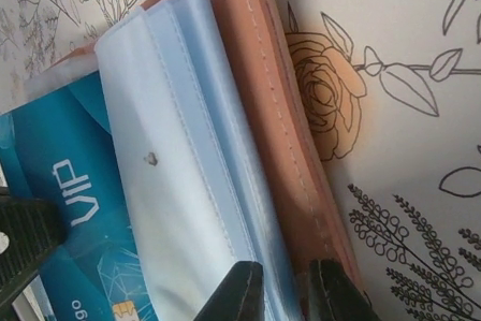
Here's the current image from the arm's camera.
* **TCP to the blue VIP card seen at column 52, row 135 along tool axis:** 0.054 metres.
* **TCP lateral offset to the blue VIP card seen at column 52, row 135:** Left 0.076 metres.
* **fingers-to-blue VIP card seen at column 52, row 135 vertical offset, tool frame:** Up 0.006 metres.
